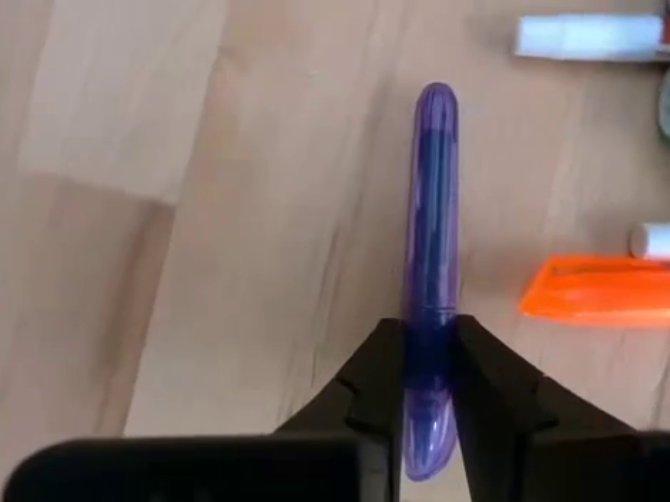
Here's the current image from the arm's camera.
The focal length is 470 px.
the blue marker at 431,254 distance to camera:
91 millimetres.
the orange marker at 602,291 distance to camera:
89 millimetres.
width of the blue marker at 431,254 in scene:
10 millimetres.
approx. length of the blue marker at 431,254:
79 millimetres.
